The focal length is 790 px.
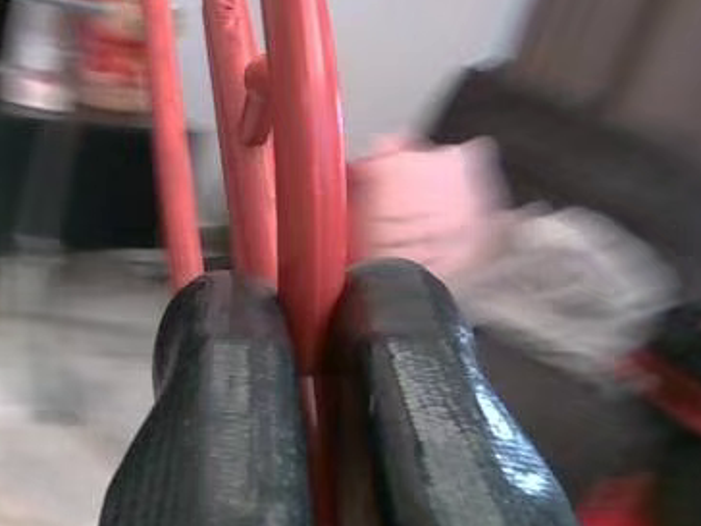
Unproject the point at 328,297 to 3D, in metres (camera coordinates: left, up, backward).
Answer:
(0.003, -0.004, -0.087)

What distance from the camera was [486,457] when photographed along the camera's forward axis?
62 millimetres

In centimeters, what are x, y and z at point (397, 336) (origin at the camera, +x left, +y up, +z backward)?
(-0.4, -0.7, -7.4)

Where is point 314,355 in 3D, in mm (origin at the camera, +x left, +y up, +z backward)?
(4, -10, -87)

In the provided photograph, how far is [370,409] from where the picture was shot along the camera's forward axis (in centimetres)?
6.8

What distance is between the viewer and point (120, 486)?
62 mm

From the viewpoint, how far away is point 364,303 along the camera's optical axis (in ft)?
0.27

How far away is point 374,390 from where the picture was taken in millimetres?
69

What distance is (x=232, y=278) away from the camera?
0.09 metres

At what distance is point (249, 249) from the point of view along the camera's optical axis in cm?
10.7

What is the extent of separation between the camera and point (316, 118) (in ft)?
0.28

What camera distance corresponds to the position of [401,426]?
64 mm
